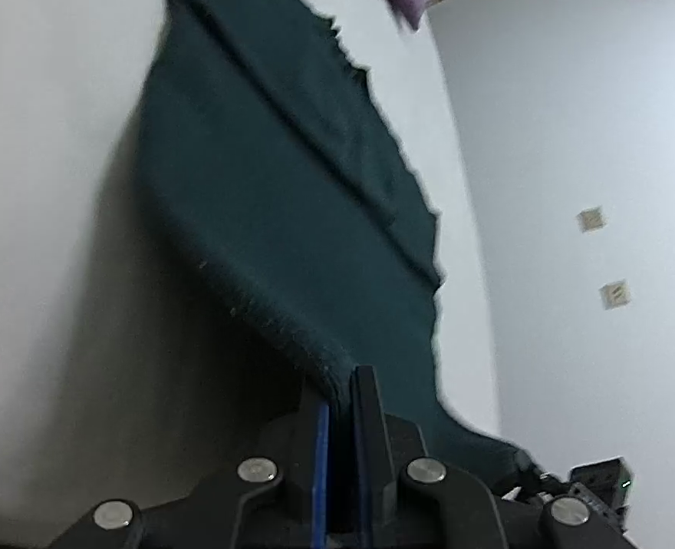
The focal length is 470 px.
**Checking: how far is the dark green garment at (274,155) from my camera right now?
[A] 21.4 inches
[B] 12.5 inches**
[B] 12.5 inches

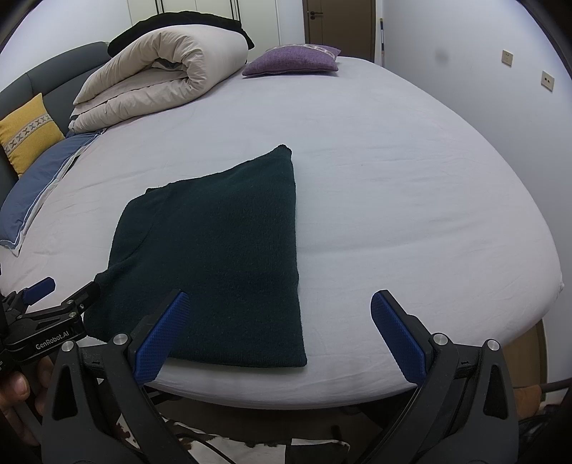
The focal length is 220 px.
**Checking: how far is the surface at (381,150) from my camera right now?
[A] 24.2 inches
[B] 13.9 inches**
[B] 13.9 inches

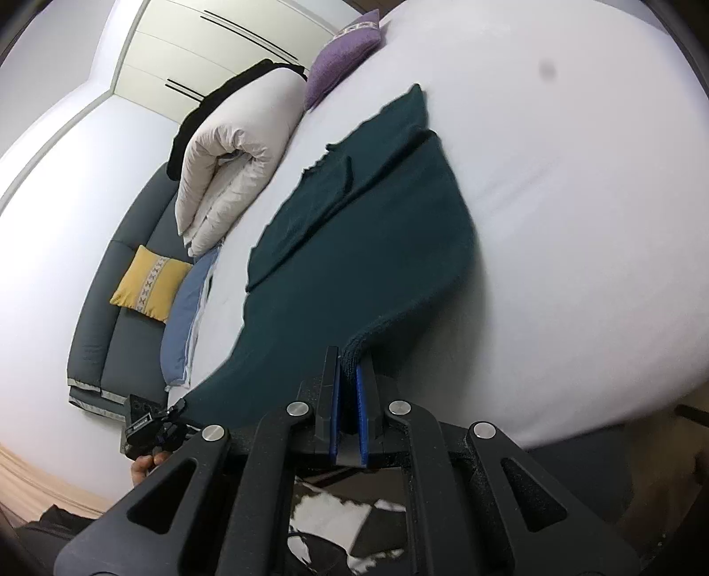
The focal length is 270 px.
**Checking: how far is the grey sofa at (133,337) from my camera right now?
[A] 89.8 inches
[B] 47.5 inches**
[B] 47.5 inches

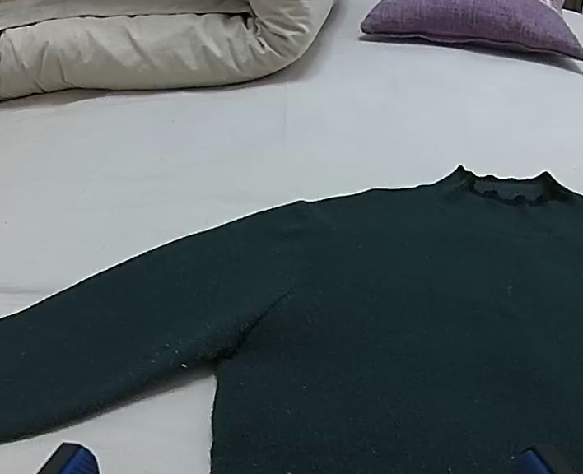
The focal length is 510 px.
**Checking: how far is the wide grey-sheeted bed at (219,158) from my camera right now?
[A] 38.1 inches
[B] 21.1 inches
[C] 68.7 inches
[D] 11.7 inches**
[B] 21.1 inches

